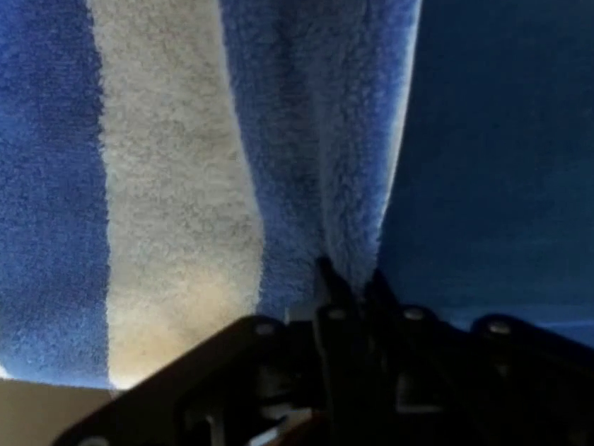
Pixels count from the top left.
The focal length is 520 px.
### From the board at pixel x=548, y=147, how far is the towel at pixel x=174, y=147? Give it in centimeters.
approx. 12.4 cm

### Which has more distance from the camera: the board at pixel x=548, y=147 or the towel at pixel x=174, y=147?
the towel

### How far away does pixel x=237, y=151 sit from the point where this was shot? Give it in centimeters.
approx. 18.4 cm

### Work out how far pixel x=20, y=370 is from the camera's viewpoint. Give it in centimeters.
approx. 24.7 cm

